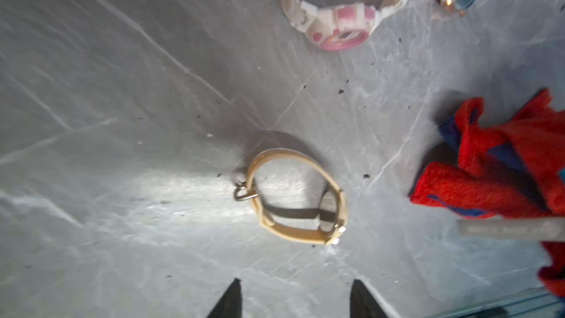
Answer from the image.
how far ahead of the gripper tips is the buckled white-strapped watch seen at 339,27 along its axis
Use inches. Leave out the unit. 2.4
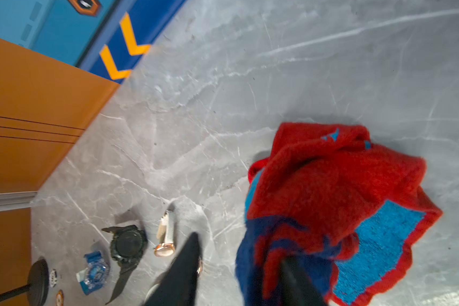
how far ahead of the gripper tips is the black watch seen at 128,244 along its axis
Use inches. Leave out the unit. 5.2
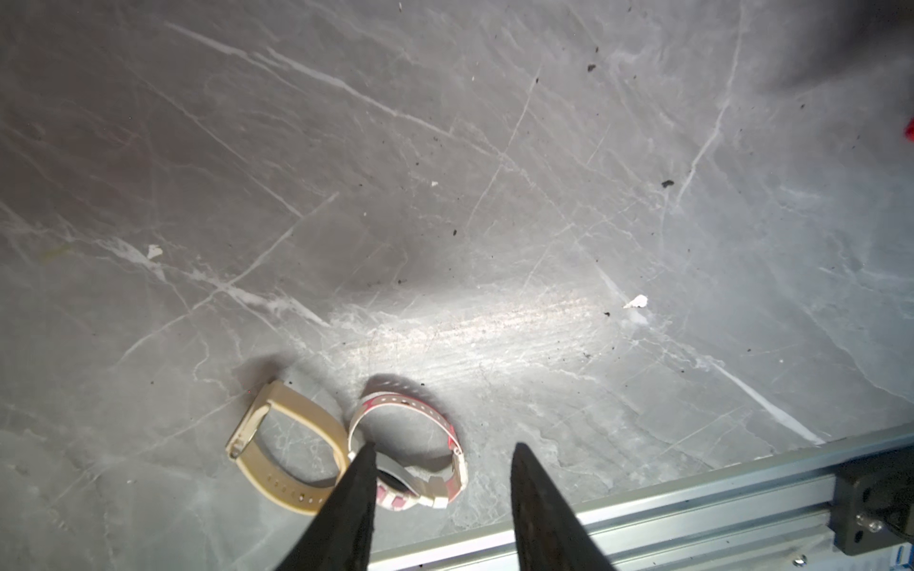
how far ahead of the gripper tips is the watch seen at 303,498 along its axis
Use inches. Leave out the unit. 1.9
